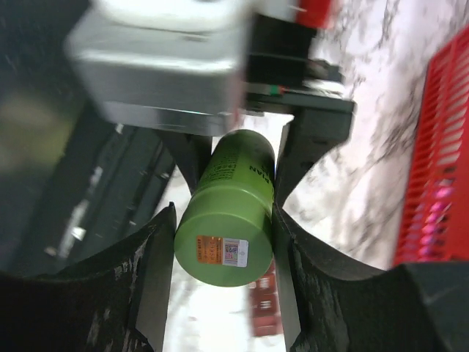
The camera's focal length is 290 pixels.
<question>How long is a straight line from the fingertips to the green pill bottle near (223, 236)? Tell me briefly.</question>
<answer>The distance from the fingertips to the green pill bottle near (223, 236) is 16 millimetres.</answer>
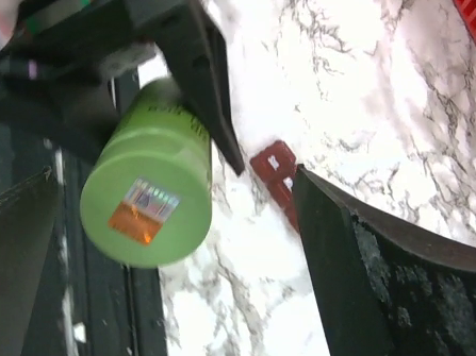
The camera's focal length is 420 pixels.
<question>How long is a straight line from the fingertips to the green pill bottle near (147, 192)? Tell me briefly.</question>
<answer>The distance from the fingertips to the green pill bottle near (147, 192) is 11 millimetres.</answer>
